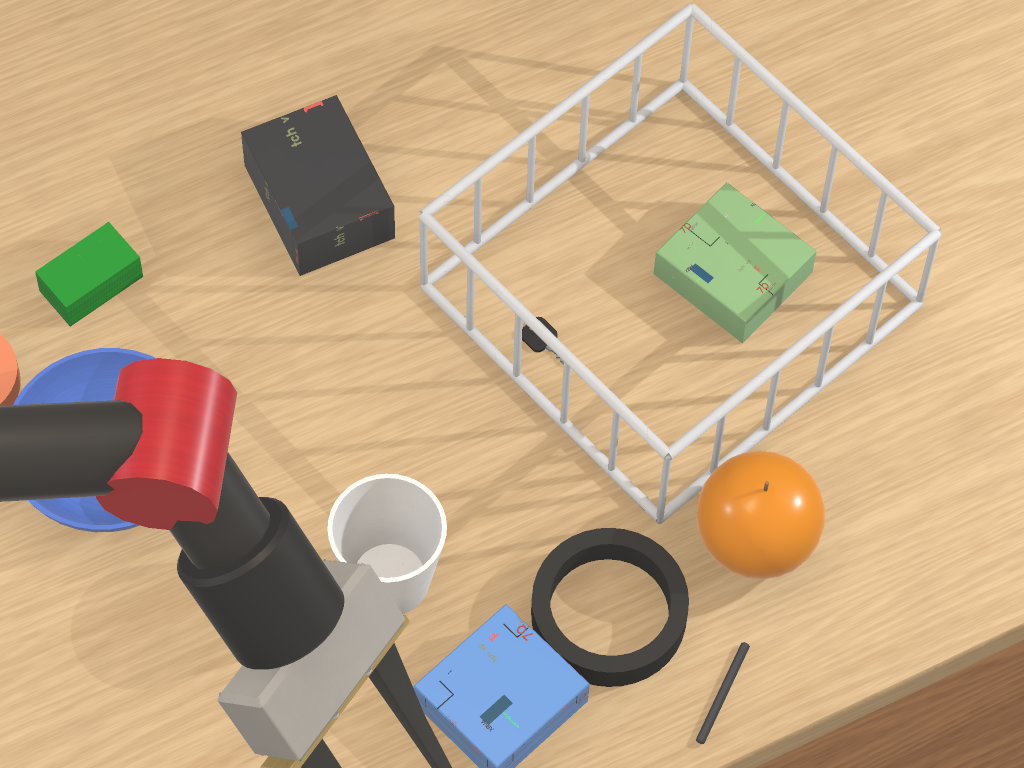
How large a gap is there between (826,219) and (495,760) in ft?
1.487

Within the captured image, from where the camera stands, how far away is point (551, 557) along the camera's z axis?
2.144m

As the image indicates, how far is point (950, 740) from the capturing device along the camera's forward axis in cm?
294.1

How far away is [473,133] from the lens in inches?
91.02

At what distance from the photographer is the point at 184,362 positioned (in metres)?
1.813

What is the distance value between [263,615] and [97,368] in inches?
15.51

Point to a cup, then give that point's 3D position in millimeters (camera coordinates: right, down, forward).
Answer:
(390, 533), at (-77, 95, 2158)

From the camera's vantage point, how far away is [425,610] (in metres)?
2.152

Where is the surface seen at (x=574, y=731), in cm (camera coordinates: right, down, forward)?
(3.9, 21.6, 211.7)

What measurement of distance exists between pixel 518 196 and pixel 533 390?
151mm

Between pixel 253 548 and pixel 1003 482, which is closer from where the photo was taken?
pixel 253 548

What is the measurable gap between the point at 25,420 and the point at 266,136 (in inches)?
20.68

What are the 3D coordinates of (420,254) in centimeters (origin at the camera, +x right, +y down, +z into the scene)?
(-6.0, -8.4, 221.4)

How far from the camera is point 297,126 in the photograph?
225.9cm

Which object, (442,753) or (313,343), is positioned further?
(313,343)

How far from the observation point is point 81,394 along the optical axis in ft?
7.219

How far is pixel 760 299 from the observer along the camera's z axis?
2222 mm

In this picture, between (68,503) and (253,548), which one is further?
(68,503)
